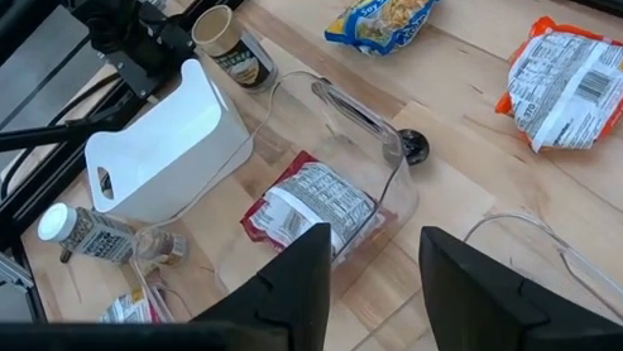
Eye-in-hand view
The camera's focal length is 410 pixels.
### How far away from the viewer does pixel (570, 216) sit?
0.345m.

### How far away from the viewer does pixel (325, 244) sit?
0.091m.

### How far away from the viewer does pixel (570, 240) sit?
0.338m.

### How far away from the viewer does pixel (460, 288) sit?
0.075m.

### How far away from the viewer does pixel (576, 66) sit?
0.357m.

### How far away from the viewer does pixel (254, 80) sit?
0.560m.

